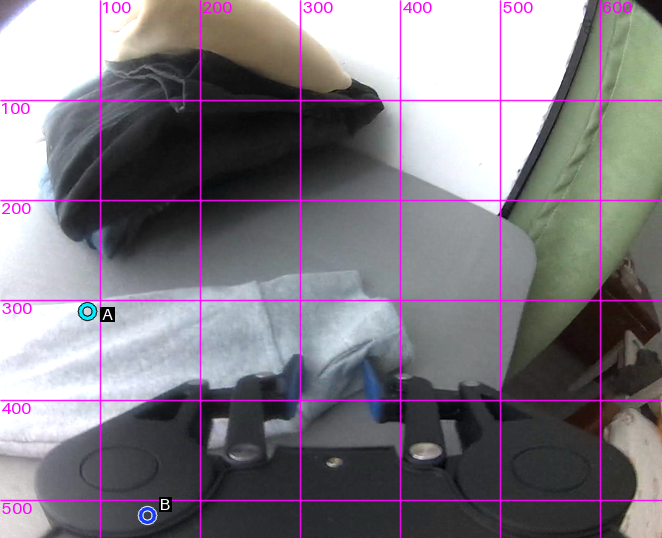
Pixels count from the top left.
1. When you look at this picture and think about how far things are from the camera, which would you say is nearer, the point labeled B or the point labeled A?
The point labeled B.
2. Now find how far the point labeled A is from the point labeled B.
Roughly 0.129 metres.
